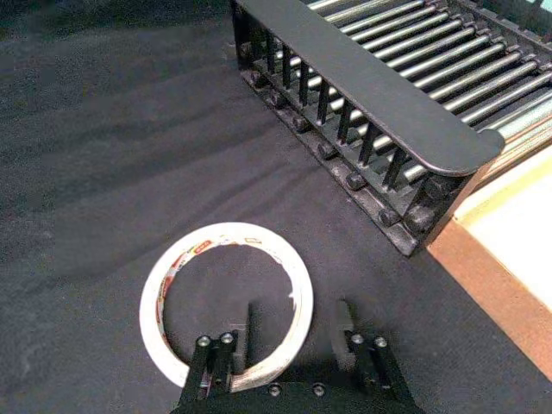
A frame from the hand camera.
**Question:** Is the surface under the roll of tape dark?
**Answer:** Yes, it is dark.

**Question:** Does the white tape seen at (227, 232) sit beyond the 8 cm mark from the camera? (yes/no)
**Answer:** yes

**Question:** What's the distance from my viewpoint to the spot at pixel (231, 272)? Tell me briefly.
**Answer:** About 19.7 cm from the camera.

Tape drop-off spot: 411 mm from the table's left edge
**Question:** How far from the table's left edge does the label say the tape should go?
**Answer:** The label says the tape should go 411 mm from the table's left edge.

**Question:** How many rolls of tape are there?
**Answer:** One roll.

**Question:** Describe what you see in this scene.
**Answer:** A roll of pale tape lies on a dark cloth surface, with a black gripper reaching in from the bottom edge. In the upper right is a black frame holding a row of shiny metal rods. Next to it, along the right edge, is something with a bright white surface and a brown side.

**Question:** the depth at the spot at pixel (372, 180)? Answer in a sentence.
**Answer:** The depth is 20.6 cm.

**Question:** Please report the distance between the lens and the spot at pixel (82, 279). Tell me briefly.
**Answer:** About 19.9 cm from the camera.

